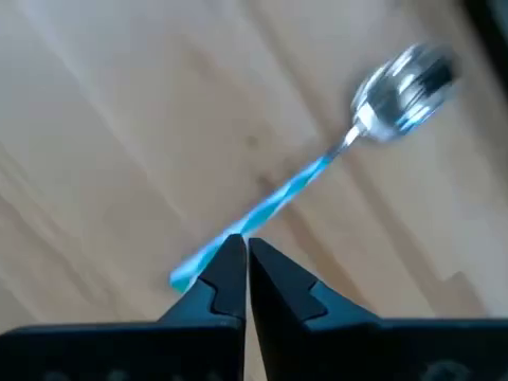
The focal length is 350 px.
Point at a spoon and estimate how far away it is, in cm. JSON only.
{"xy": [403, 91], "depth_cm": 18.2}
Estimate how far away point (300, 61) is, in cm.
17.3
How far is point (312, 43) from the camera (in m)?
0.173
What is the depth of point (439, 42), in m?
0.180
